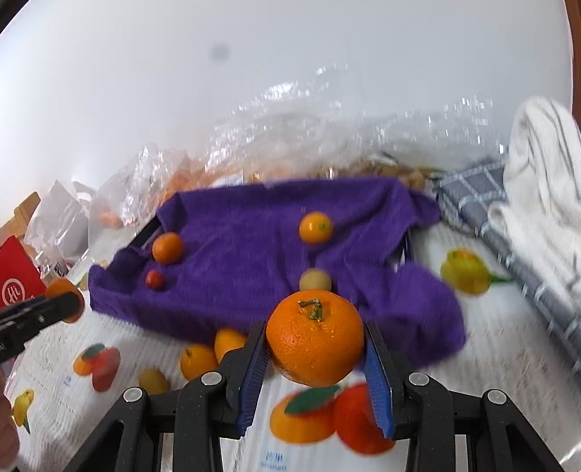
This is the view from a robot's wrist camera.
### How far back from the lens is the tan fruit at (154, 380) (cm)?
16.8

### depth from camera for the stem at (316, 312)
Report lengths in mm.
99

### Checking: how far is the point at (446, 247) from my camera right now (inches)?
9.4

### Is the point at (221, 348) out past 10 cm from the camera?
yes

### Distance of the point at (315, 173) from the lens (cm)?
33.7

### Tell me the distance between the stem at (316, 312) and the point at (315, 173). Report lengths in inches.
10.3

